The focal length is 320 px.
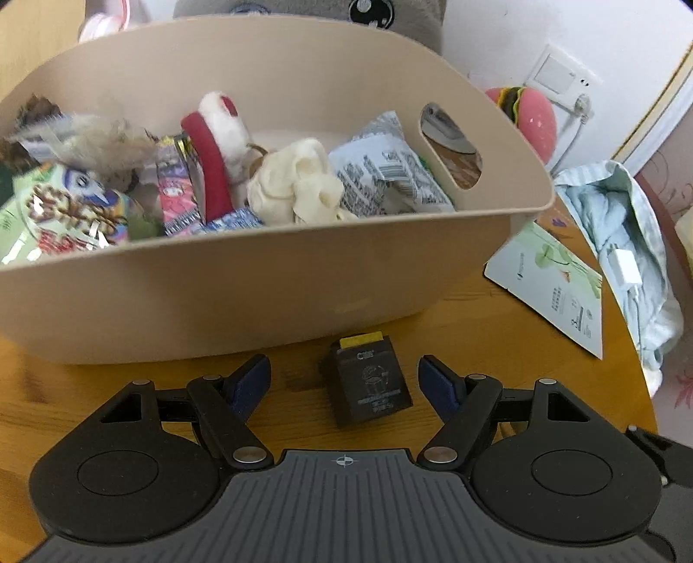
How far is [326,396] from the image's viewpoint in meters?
0.176

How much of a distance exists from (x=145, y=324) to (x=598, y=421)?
0.150 m

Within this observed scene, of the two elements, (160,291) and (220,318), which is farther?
(220,318)

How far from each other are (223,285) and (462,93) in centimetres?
20.1

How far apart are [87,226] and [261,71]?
0.570 ft

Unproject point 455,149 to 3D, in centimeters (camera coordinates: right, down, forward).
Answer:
(13.2, -17.0, 35.8)

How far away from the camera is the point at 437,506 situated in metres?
0.047

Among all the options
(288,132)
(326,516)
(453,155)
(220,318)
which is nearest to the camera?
(326,516)

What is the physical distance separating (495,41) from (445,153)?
0.650ft

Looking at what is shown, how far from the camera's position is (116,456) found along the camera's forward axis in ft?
0.168

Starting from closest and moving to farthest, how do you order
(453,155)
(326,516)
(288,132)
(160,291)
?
(326,516)
(160,291)
(288,132)
(453,155)

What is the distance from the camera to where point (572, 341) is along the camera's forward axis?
0.255m

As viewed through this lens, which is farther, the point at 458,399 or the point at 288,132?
the point at 288,132

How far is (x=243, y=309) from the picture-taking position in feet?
0.381

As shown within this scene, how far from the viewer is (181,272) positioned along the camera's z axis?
7.9 centimetres

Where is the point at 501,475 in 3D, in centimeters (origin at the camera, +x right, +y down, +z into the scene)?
(3.1, 3.8, 5.2)

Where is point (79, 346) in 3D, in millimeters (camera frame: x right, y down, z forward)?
(-119, 26, 106)

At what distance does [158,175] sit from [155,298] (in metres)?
0.148

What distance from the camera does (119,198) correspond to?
0.416 ft

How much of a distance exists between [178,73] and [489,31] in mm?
380

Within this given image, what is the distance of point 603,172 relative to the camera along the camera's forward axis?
0.440 m

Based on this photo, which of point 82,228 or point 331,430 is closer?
point 82,228

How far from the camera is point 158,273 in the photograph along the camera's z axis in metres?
0.076
